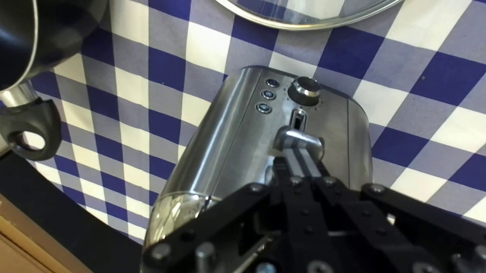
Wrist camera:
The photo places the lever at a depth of 18.5 centimeters.
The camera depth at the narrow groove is 21.6 centimeters.
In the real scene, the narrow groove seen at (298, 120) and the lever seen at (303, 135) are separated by 3.3 centimeters, point to point.
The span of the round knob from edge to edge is 2.5 centimeters.
